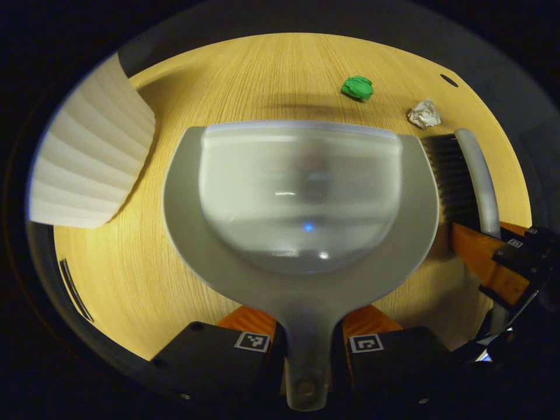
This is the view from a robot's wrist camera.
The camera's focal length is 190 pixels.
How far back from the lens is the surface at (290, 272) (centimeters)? 13.7 cm
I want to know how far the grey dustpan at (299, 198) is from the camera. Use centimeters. 15.3 cm
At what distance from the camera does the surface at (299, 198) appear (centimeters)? 15.3 cm
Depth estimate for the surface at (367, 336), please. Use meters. 0.060 m
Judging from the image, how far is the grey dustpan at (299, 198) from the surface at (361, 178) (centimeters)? 5.8 cm
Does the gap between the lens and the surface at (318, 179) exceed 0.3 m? No
